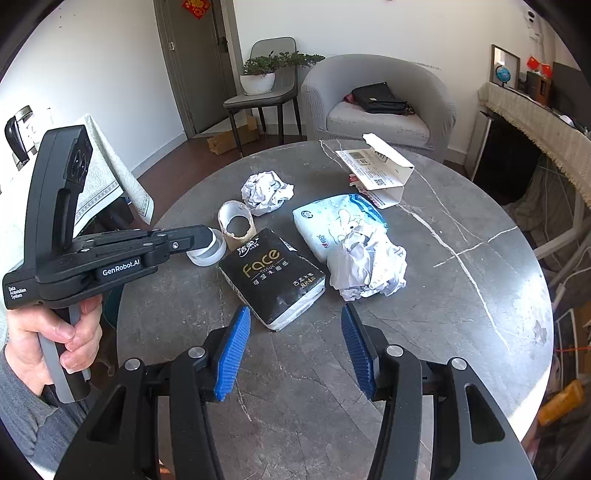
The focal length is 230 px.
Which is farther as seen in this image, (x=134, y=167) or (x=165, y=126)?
(x=165, y=126)

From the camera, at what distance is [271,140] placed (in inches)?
63.99

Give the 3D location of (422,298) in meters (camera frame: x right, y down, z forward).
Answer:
(0.103, 0.040, 0.159)

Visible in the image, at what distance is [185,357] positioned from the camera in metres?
0.073

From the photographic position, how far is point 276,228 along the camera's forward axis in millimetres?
226

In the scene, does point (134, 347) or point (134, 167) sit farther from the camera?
point (134, 167)

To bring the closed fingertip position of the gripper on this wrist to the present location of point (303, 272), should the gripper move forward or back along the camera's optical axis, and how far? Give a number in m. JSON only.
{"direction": "forward", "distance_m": 0.032}

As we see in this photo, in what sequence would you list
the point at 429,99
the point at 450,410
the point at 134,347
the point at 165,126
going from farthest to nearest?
the point at 165,126 → the point at 429,99 → the point at 134,347 → the point at 450,410

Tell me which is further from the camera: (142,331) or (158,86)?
(158,86)

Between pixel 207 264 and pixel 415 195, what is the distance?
245mm

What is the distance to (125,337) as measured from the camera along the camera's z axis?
0.509 ft

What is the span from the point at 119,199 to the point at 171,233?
1.325 metres

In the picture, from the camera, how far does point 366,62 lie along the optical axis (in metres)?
0.961

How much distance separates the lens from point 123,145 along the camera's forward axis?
1.388 meters

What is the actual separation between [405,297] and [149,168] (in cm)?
225.7

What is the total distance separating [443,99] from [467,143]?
2.524ft

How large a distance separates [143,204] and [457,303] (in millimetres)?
782

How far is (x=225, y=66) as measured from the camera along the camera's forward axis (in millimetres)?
1945

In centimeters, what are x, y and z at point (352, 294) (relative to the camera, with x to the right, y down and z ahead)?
(4.0, 3.1, 15.2)

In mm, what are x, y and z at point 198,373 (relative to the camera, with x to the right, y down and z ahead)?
(-36, 47, 70)

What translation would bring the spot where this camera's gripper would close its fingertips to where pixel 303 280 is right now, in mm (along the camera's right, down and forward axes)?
(5, -14, 26)

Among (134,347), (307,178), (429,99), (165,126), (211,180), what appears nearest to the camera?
(134,347)

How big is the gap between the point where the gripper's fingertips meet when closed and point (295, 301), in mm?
19

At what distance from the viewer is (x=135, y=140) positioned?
1.478 meters

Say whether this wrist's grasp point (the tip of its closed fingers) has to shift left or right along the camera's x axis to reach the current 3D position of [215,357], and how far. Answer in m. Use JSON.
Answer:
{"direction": "left", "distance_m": 0.032}

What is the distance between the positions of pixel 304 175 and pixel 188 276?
7.42 inches

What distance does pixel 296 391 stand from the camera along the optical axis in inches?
4.98
